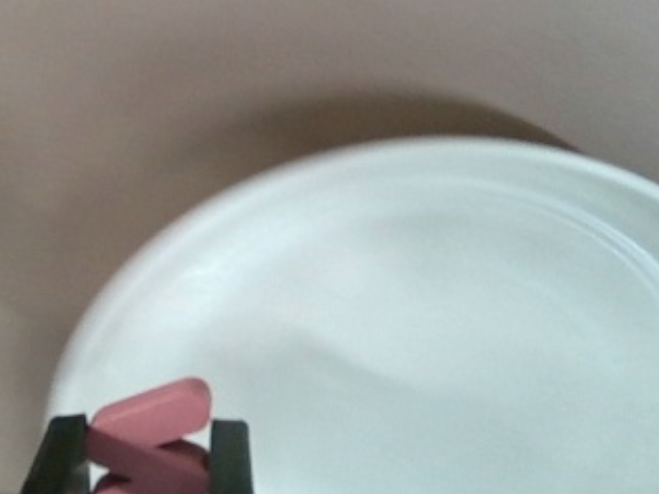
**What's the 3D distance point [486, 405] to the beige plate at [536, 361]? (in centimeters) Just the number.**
1.9

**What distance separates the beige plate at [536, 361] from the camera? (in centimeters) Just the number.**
23.2

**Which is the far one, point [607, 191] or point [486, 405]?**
point [486, 405]

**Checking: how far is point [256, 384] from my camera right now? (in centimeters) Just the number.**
22.9

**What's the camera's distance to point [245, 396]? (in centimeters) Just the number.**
23.0

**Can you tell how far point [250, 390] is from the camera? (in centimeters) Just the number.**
22.9

